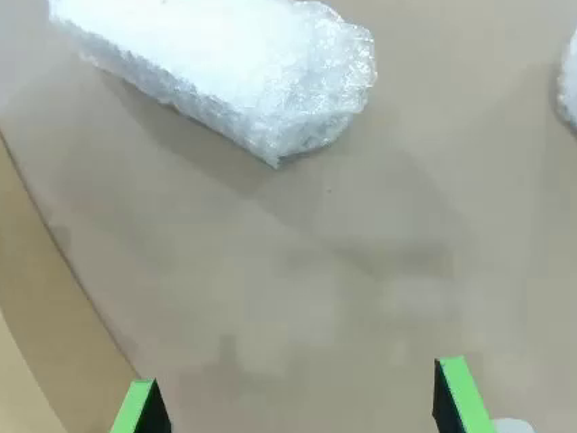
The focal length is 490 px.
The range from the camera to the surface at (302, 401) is 23.9 centimetres.
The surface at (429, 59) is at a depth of 25.6 centimetres.
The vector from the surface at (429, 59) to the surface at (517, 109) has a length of 5.6 centimetres.
